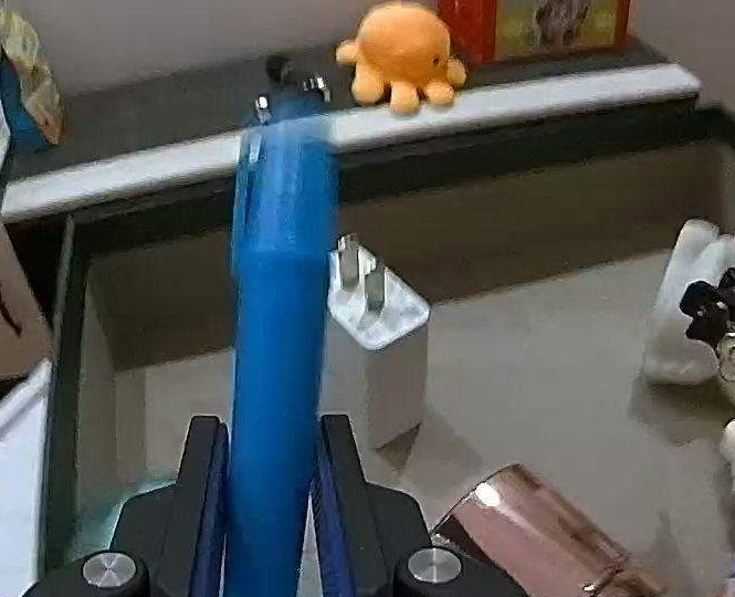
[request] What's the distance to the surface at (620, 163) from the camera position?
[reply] Approx. 26.4 cm.
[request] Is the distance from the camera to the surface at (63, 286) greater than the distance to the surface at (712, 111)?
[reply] Nope.
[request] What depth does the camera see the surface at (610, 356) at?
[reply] Approx. 23.7 cm.
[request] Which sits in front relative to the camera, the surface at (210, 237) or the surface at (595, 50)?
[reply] The surface at (210, 237).
